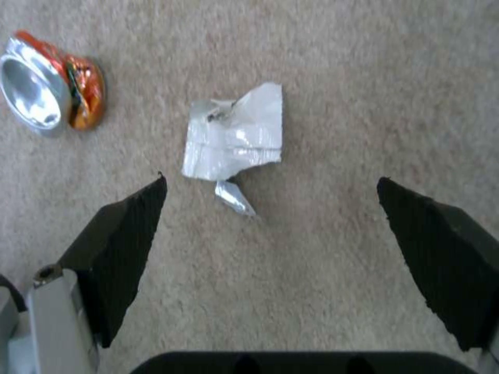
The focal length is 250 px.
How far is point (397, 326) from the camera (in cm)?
13.2
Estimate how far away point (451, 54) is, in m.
0.124
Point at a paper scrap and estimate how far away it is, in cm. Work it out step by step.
Position in the image: (234, 138)
Edges: (186, 139), (281, 151)
Span in the image = √((281 − 186)² + (151 − 139)²) = 96 px
Physical span ≈ 6.7 cm
Depth = focal length × physical span ÷ span in the image = 250 × 6.7 ÷ 96 = 17.4 cm
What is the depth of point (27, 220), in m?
0.260
